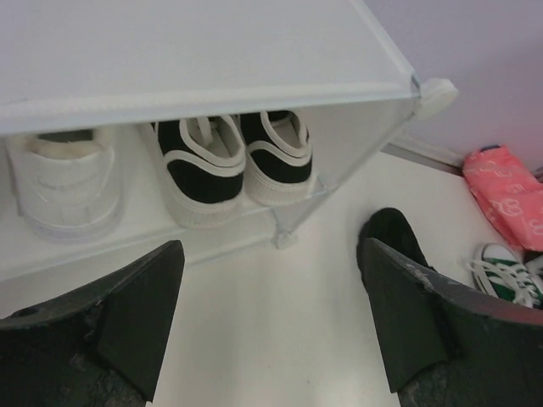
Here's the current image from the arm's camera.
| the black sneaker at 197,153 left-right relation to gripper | Left. |
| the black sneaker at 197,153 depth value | 27 centimeters. |
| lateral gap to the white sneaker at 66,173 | 13 centimeters to the left. |
